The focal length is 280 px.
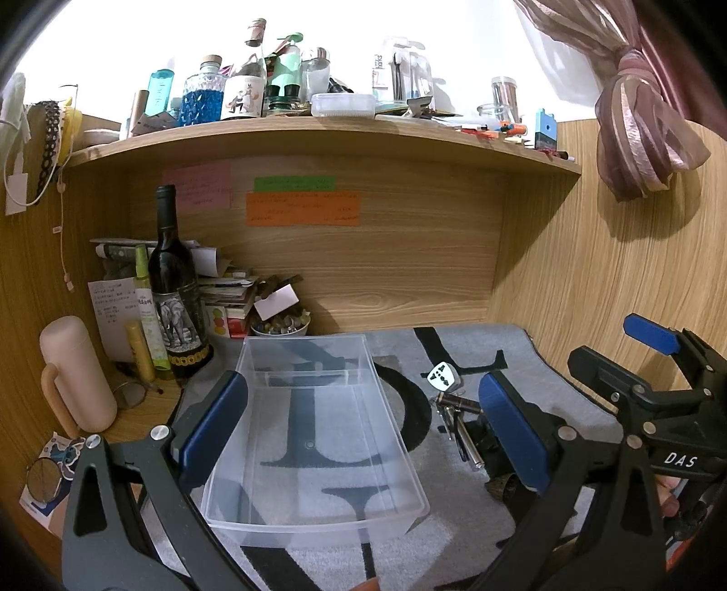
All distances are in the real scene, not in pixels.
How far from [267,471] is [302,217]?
0.408 meters

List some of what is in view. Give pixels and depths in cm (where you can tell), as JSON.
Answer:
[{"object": "shelf", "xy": [318, 132], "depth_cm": 26.4}, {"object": "clear plastic bin", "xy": [314, 437]}, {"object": "white travel plug", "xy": [443, 378], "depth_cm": 37.1}, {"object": "pink mug", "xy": [75, 378]}, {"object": "small bowl", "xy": [280, 325], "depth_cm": 45.1}, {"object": "wine bottle", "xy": [175, 291], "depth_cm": 29.8}]

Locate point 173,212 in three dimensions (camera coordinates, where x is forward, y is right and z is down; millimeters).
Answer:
(289, -244, -106)

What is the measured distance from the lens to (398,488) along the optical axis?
21.5cm

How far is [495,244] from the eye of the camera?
57.4 cm

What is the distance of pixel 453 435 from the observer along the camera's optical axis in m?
0.302

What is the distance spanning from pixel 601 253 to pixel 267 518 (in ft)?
1.760

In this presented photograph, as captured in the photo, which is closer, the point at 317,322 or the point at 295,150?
the point at 295,150

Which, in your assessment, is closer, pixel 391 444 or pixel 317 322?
pixel 391 444

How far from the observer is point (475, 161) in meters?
0.406

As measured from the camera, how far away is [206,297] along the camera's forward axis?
1.247 ft

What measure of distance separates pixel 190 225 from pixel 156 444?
50.4 cm

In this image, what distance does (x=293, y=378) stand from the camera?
1.244 ft

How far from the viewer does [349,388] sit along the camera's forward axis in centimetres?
38.5

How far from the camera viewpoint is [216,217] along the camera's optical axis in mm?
453

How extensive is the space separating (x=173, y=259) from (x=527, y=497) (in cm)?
50.2

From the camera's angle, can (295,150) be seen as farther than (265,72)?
Yes

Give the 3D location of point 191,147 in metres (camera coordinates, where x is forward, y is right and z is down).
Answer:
(0.272, -0.218, -0.187)
